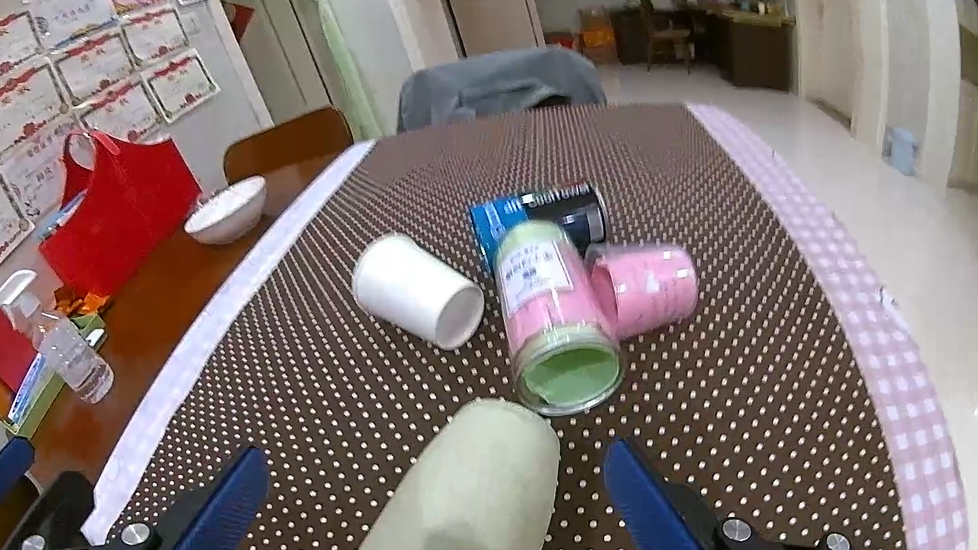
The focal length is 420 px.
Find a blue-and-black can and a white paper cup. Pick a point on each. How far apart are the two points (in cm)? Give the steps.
Blue-and-black can: at (537, 209), depth ≈ 32.5 cm
White paper cup: at (415, 297), depth ≈ 30.2 cm
Offset across the image ≈ 12.1 cm
Depth offset = 32.5 − 30.2 = 2.3 cm
Distance = √(offset across the image² + depth offset²) = √(12.1² + 2.3²) = 12.3 cm
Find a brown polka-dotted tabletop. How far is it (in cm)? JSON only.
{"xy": [741, 422], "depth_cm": 20.5}
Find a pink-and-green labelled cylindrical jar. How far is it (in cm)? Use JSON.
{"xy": [553, 321], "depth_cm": 23.0}
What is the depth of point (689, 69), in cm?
301.2
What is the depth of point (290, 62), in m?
1.966
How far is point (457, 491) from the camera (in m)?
0.164
